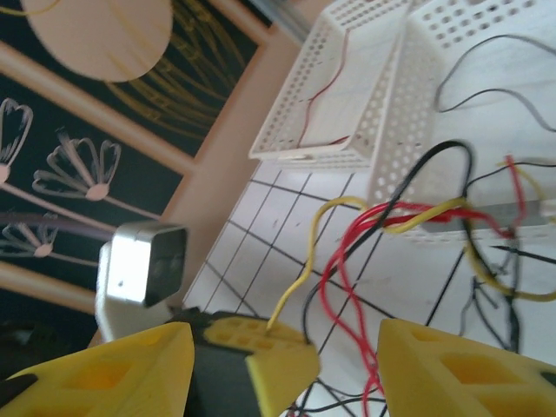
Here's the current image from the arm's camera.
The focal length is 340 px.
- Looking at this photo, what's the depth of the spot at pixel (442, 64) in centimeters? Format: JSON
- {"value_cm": 44.1}
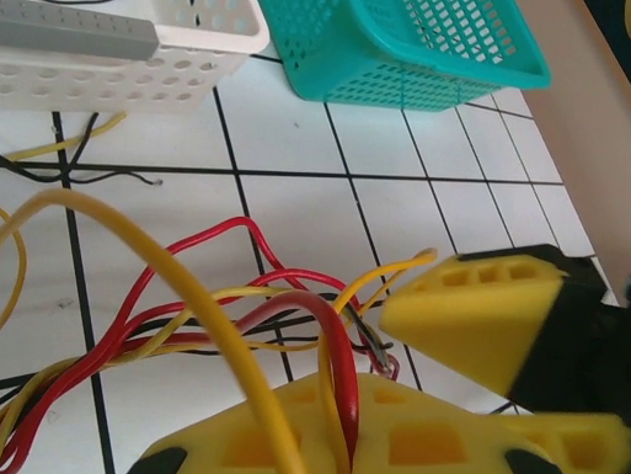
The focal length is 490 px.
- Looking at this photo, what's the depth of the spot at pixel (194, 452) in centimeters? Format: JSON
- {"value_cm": 6.5}
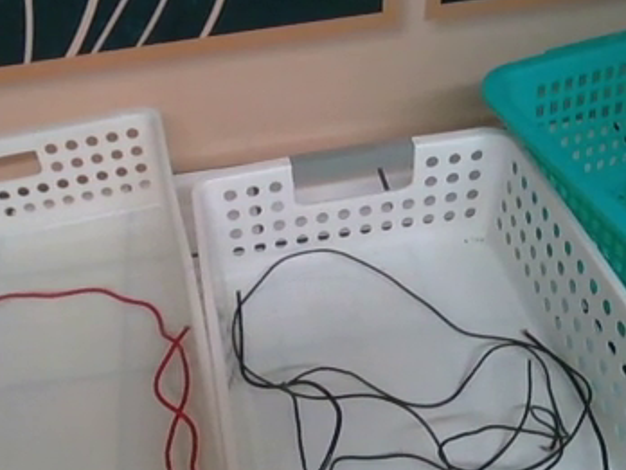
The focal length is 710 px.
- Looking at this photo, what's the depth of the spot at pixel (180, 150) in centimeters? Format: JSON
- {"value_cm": 57.8}
